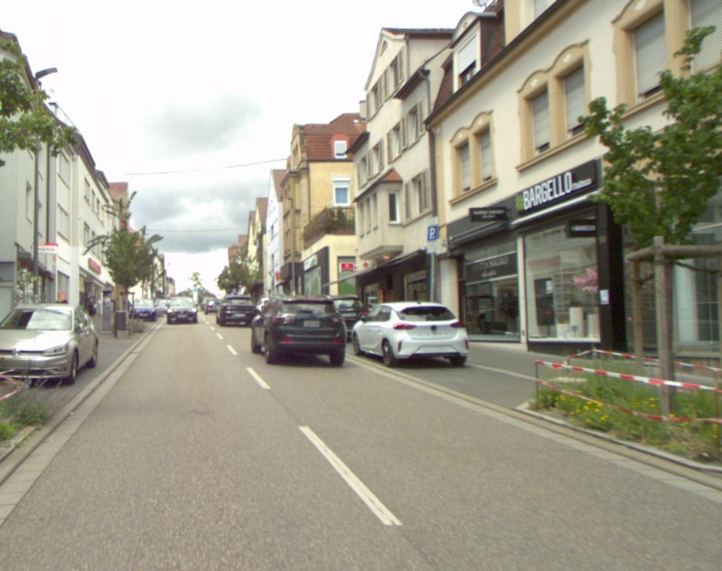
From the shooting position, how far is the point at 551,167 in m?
16.8

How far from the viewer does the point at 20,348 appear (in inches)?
345

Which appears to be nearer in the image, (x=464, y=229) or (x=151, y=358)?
(x=151, y=358)

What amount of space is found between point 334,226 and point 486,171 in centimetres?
1911

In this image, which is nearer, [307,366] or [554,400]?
[554,400]

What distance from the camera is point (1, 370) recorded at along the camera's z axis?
27.6 feet

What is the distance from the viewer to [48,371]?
8.74m

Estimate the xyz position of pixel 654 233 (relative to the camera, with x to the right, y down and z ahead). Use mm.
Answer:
(3123, -575, 8082)

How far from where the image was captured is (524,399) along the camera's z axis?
10722mm

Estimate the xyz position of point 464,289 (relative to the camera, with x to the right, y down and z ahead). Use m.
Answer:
(3.14, 0.15, 22.03)

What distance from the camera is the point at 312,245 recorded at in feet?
139

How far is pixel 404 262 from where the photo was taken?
23582 millimetres

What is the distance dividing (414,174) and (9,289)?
53.2ft

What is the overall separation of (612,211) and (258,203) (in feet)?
220

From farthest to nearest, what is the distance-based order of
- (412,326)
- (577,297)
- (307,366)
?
(577,297) → (307,366) → (412,326)

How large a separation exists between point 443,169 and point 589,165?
24.8ft

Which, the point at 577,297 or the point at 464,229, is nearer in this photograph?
the point at 577,297

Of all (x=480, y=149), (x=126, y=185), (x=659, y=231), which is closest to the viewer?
(x=659, y=231)

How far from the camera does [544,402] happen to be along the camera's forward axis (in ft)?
29.7

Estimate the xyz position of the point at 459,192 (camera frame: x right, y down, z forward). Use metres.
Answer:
(2.91, -3.10, 21.66)

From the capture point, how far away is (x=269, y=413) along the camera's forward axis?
8.27m

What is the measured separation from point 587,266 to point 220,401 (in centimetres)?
1232

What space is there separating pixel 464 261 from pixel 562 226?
5741 mm
